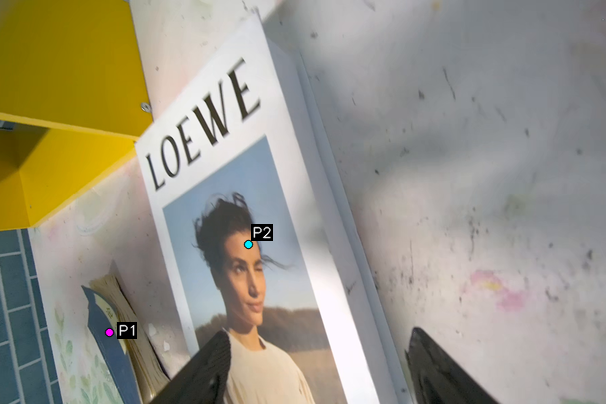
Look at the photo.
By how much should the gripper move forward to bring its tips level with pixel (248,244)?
6.5cm
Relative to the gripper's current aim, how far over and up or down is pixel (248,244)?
4.3cm to the left; 0.0cm up
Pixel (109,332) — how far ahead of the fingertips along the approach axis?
17.6cm
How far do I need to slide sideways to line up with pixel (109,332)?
31.7cm to the left
